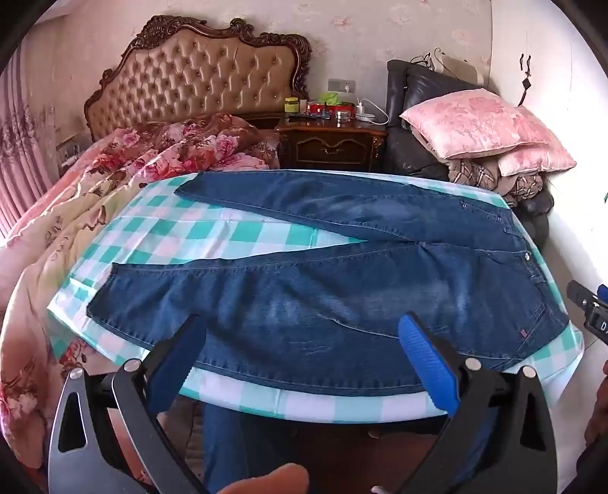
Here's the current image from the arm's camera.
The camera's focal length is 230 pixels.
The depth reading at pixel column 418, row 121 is 85.2 cm.
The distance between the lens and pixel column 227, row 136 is 105.3 cm.
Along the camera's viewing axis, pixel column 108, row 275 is 37.6 cm out.
